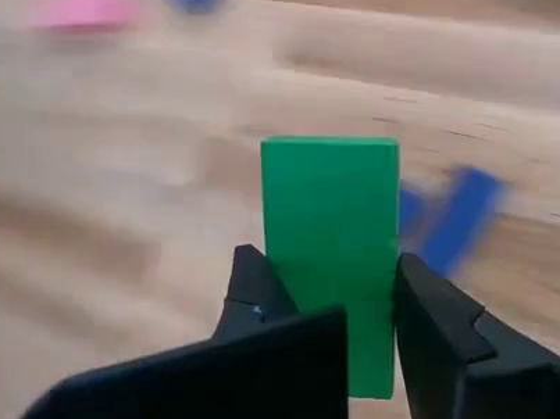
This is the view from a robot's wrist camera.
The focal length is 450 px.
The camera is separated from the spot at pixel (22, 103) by 40.4 cm.
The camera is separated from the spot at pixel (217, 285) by 31.7 cm.
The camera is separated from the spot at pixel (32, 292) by 39.2 cm.
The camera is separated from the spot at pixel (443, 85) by 25.2 cm.
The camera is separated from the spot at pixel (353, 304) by 10.4 cm.
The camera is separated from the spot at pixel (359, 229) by 10.1 cm.
